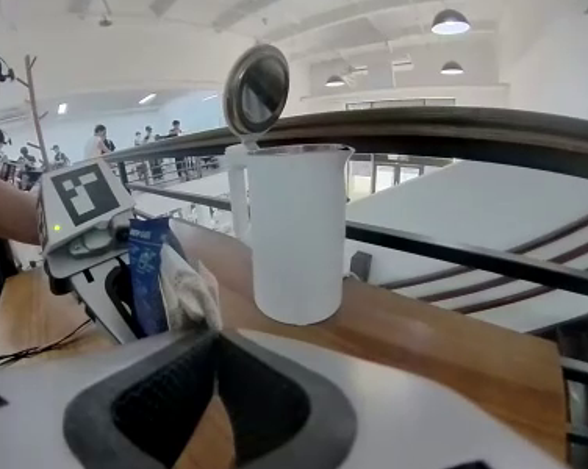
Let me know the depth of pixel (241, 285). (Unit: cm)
roughly 42.7 cm
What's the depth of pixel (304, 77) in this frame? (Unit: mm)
roughly 5438 mm
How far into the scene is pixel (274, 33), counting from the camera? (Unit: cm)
roughly 452.9 cm
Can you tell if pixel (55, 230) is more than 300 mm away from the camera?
no
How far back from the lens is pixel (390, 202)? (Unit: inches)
roughly 78.5 in
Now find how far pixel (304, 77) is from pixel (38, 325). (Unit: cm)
roughly 671.2 cm
